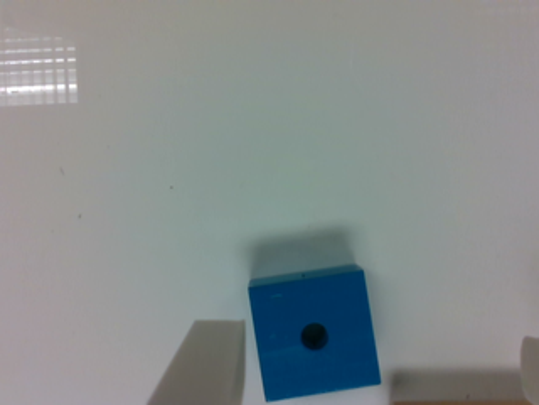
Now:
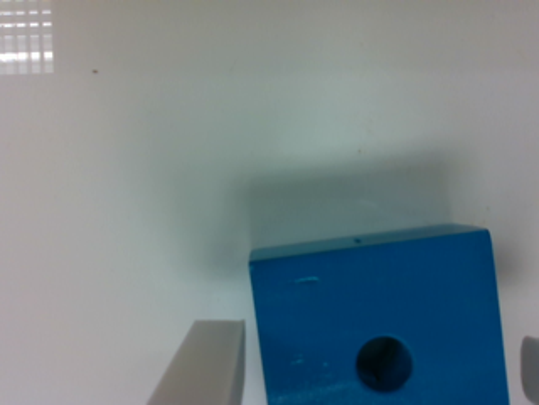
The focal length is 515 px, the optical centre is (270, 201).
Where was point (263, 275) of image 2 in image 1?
[255, 294]
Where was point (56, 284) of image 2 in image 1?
[147, 300]
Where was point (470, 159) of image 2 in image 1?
[363, 230]
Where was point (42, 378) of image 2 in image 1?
[141, 350]
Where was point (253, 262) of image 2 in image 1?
[250, 287]
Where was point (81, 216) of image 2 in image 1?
[160, 264]
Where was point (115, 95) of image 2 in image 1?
[177, 201]
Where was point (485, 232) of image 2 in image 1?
[362, 271]
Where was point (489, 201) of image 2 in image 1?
[374, 252]
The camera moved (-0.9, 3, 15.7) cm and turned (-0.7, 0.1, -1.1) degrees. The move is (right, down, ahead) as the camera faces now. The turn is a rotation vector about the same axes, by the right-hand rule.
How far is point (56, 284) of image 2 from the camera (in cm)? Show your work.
Match in image 1: (147, 300)
Lens distortion: small
Without the rotation = (147, 300) rotated by (0.7, -0.1, 1.1) degrees = (145, 291)
Disparity in x = 145 − 56 = 89 px
Pixels from centre = 145 − 270 = -125 px
Depth = (focal length × move right − pixels from centre × move ahead) / disparity = (515 × (-0.9) − (-125) × 15.7) / 89 = (-463.5 − (-1962.5)) / 89 = 1499 / 89 = 16.8 cm
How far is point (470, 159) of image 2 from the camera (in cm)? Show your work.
Match in image 1: (363, 230)
Lens distortion: small
Without the rotation = (363, 230) rotated by (0.7, -0.1, 1.1) degrees = (362, 225)
Disparity in x = 362 − 470 = -108 px
Pixels from centre = 362 − 270 = 92 px
Depth = (focal length × move right − pixels from centre × move ahead) / disparity = (515 × (-0.9) − 92 × 15.7) / (-108) = (-463.5 − 1444.4) / (-108) = -1907.9 / (-108) = 17.7 cm
